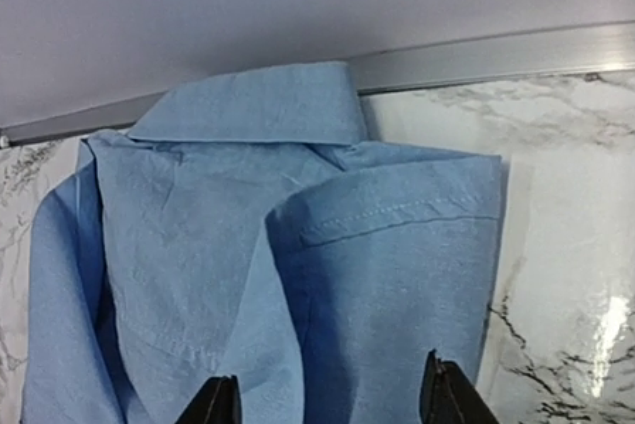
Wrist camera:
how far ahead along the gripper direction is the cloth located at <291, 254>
0.068 m
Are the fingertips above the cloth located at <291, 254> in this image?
no
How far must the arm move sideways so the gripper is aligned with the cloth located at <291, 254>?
left: 0.008 m
